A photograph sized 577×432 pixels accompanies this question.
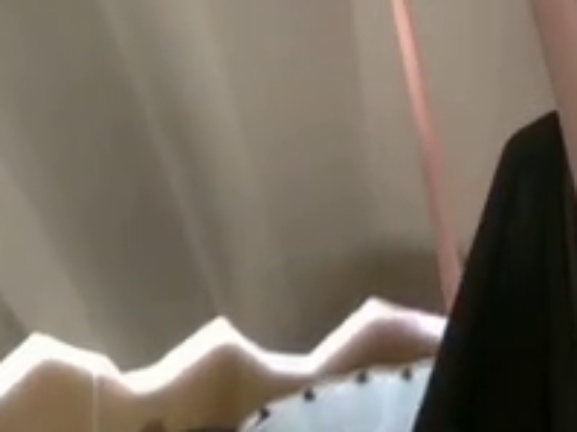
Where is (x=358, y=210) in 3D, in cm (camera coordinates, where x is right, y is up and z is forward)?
(6.7, 0.5, 88.3)

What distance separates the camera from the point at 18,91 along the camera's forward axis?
65.7 cm

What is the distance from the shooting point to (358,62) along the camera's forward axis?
688 millimetres

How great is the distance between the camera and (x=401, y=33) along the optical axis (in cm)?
65.9

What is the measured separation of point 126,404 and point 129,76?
51.6cm

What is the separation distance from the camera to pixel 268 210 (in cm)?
85.7

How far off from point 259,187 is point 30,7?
10.92 inches

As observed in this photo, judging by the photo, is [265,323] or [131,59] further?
[265,323]

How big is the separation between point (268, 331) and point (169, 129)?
43.5cm

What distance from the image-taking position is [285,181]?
0.82 meters

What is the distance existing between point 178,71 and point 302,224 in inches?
10.26

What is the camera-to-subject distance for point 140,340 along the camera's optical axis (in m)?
1.05

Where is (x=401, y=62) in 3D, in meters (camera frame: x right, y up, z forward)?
(0.084, 0.113, 0.696)

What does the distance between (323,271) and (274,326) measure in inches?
5.01

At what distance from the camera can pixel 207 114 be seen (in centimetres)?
71.5

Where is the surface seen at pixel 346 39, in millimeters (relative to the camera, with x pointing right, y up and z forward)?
(42, 123, 665)

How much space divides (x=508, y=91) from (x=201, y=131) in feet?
0.78

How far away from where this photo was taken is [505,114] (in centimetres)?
77.6

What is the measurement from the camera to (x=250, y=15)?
0.63 m
